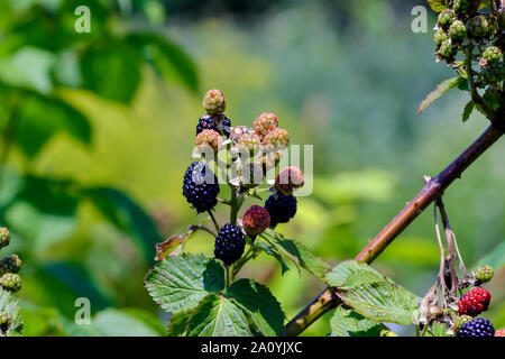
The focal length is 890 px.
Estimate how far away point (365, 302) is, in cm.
41.5
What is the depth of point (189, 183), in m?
0.414
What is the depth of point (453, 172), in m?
0.414
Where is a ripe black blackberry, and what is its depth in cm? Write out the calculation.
Position in the image: (200, 186)
Endpoints: (195, 162), (204, 211)
Apparent size = sqrt((204 - 195)^2 + (211 - 162)^2) = 50 px
Physical size: about 2.3 cm
Distance from the camera = focal length * physical size / apparent size = 890 * 2.3 / 50 = 40.9 cm
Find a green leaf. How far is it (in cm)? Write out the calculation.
Position in the image: (184, 282)
Endpoints: (148, 291), (223, 270)
Apparent size = sqrt((223 - 148)^2 + (291 - 270)^2) = 78 px
Physical size: about 3.6 cm
Distance from the camera = focal length * physical size / apparent size = 890 * 3.6 / 78 = 41.1 cm
